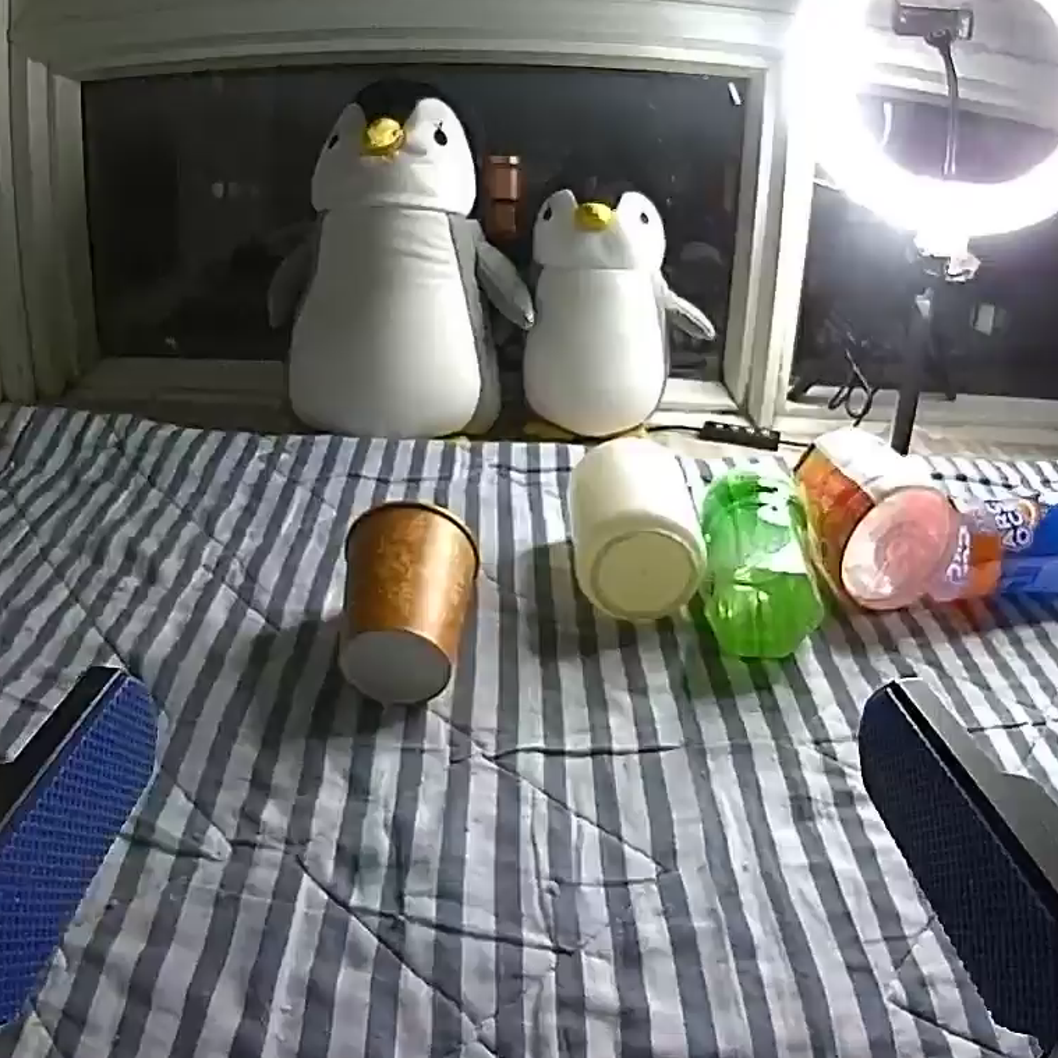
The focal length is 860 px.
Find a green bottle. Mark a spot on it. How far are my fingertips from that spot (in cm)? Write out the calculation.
Where the fingertips would meet: pixel (507, 645), depth ~ 13.1 cm
Green bottle: pixel (764, 601), depth ~ 42.7 cm
Forward = object depth - fingertip depth = 42.7 - 13.1 = 29.6 cm
Right of the fingertips ~ 13.3 cm
Down from the fingertips ~ 5.9 cm
Total distance = sqrt(forward**2 + right**2 + down**2) = sqrt(29.6**2 + 13.3**2 + 5.9**2) = 33.0 cm
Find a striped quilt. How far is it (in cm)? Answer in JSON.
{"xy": [586, 947], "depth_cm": 27.4}
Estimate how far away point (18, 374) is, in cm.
78.3
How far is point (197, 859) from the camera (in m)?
0.300
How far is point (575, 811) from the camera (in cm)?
34.3
